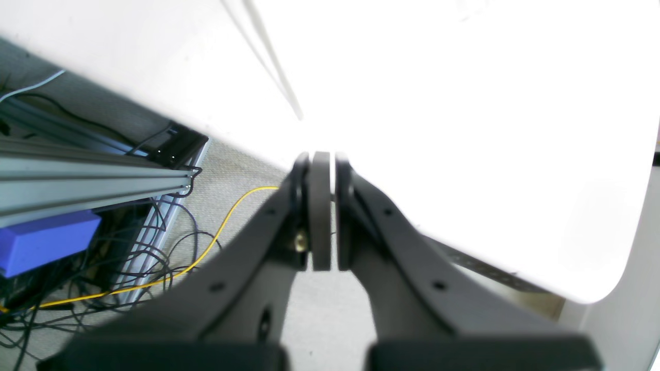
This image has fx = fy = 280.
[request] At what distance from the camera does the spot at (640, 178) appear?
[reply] ~253 millimetres
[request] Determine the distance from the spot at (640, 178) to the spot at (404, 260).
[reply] ~327 millimetres
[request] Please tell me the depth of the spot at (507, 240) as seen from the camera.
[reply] ~215 millimetres
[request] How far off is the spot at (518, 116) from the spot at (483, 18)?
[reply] ~74 millimetres
